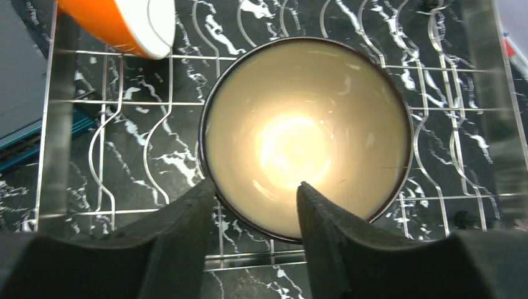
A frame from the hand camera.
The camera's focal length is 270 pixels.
[INFO] camera-to-dish rack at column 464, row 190 distance: 29.3 cm
[INFO] the dish rack left-right relation to gripper: right
